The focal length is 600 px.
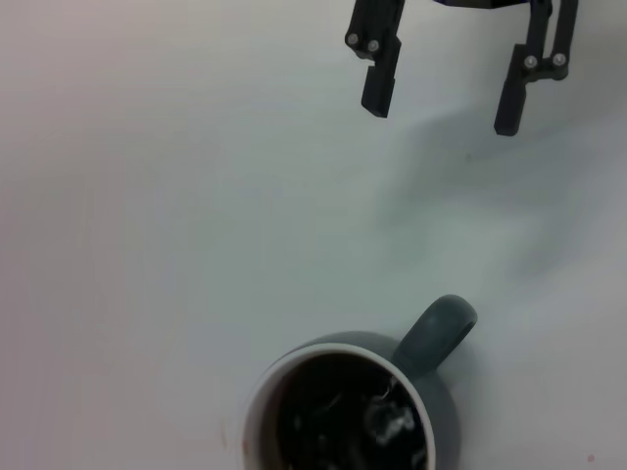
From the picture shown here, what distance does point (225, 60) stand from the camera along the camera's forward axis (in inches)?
15.20

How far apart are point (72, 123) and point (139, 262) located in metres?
0.114

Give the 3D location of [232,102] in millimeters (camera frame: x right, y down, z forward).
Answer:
(-47, -86, 379)

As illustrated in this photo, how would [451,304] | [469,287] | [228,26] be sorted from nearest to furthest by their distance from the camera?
[451,304] → [469,287] → [228,26]

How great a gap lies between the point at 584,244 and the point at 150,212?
9.93 inches

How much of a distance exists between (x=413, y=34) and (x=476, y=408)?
0.213 metres

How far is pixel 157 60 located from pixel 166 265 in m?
0.140

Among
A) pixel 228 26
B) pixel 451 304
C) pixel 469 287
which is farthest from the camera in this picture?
pixel 228 26

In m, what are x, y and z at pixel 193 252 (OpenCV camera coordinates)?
(-0.070, 0.009, 0.367)

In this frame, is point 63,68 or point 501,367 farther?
point 63,68

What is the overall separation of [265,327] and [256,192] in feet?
0.269

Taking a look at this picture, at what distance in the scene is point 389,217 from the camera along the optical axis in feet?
1.105

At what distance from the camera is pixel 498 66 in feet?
1.103

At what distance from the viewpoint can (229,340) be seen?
0.349 metres

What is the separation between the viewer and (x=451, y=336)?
0.249 m

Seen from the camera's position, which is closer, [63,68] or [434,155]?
[434,155]

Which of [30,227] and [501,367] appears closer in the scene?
[501,367]

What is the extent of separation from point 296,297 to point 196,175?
0.103 m

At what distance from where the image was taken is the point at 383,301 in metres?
0.329

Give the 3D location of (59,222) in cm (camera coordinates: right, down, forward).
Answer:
(-16.4, -1.0, 39.8)

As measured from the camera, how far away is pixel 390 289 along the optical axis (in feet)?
1.080

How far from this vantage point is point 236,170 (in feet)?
1.211

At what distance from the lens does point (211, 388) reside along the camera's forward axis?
0.346 m
